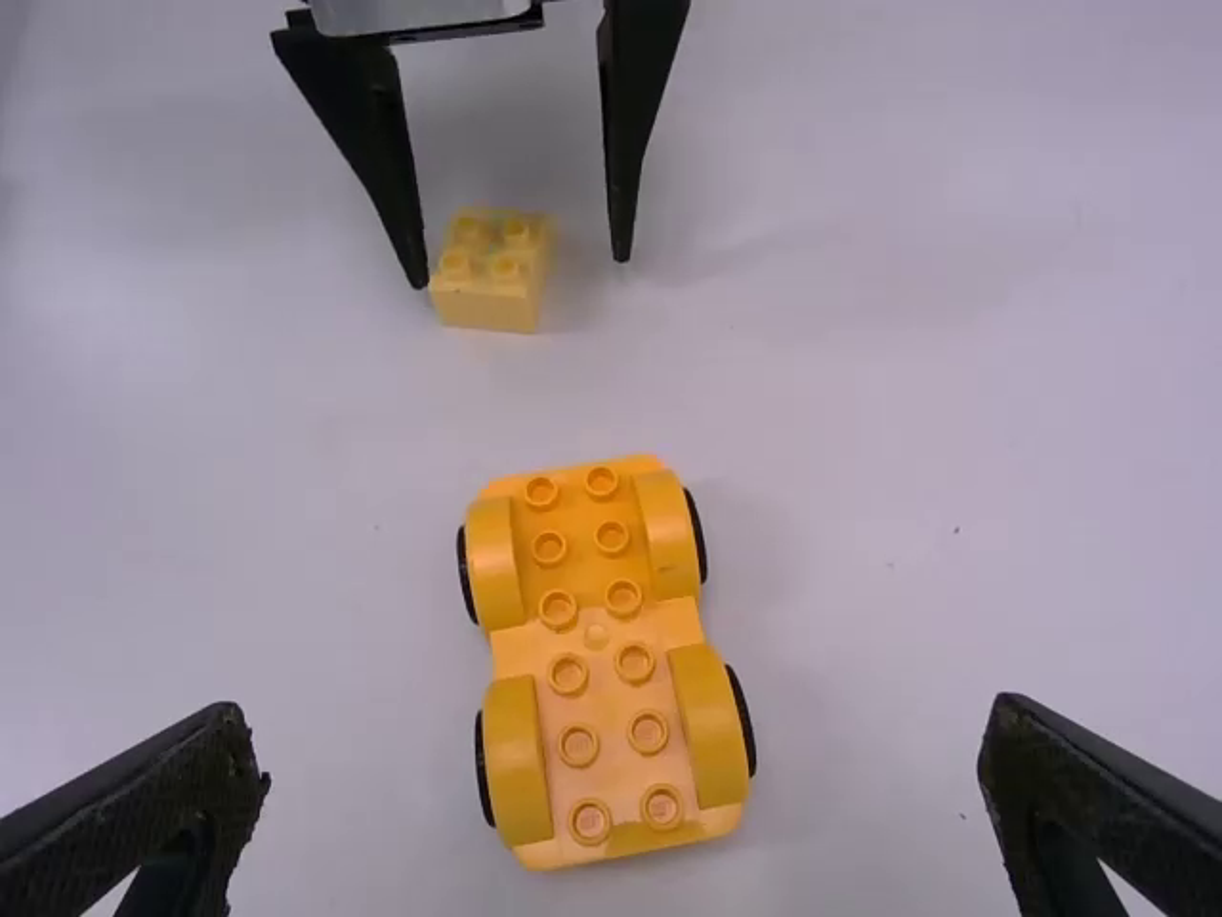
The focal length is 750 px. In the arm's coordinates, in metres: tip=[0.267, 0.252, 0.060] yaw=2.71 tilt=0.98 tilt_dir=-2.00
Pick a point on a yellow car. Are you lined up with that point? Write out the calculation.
Yellow car: pixel (613, 725)
Where the gripper would land if lowered straight down: (624, 804)
Offset right in the image ≈ -0.002 m
Offset up in the image ≈ 0.016 m
Image right, in the arm's axes = (cos(yaw), sin(yaw)) = (cos(2.71), sin(2.71)) = (-0.908, 0.418)
Image up, in the arm's axes = (-sin(yaw), cos(yaw)) = (-0.418, -0.908)
Move = offset right * image right + offset up * image up = -0.002 * (-0.908, 0.418) + 0.016 * (-0.418, -0.908) = (-0.005, -0.015) m
New position = tip + move = (0.267, 0.252) + (-0.005, -0.015) = (0.262, 0.237) m
Distance to move = sqrt((-0.005)^2 + (-0.015)^2) = 0.016 m
Lined up (within 0.02 m)? 0.016 < 0.02, so yes
